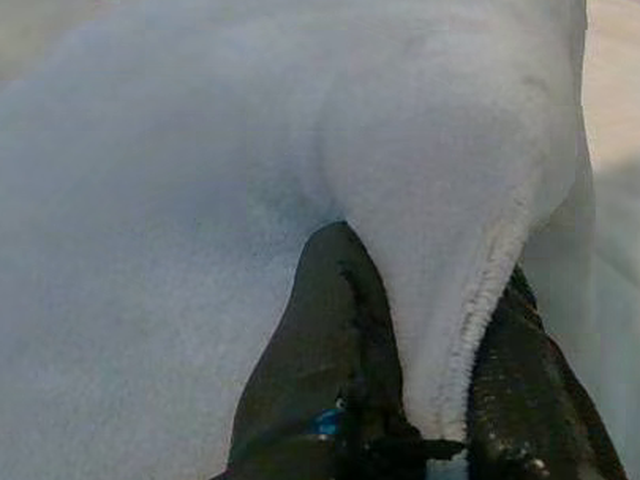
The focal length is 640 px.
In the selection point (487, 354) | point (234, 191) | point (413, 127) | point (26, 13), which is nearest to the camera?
point (487, 354)

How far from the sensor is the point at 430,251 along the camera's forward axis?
0.072 m

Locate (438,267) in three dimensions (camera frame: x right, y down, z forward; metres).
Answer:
(0.013, 0.003, 0.070)

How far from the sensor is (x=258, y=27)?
5.78 inches

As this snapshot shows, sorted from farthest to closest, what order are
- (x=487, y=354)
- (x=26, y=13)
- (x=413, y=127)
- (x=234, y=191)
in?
(x=26, y=13)
(x=234, y=191)
(x=413, y=127)
(x=487, y=354)

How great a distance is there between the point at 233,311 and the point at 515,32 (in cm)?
7.0

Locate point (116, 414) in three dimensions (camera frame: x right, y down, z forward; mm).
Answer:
(-30, 25, 97)

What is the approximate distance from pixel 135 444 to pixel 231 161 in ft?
0.158

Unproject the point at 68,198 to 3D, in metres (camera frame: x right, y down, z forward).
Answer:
(-0.051, -0.009, 0.133)

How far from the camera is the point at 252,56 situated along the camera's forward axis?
0.133 m

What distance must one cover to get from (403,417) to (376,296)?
1.4 cm

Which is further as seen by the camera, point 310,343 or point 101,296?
point 101,296

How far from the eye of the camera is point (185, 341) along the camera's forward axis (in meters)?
0.102

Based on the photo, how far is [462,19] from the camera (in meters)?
0.120

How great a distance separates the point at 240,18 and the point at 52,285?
76mm

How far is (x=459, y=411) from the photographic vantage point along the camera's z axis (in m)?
0.062

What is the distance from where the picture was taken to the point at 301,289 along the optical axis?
0.076m

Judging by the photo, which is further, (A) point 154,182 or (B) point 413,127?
(A) point 154,182

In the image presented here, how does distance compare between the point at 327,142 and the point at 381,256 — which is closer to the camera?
the point at 381,256

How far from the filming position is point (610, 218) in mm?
386

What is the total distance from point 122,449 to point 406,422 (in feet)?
0.159

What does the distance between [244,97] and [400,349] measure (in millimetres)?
70

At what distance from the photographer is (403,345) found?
6.8 centimetres
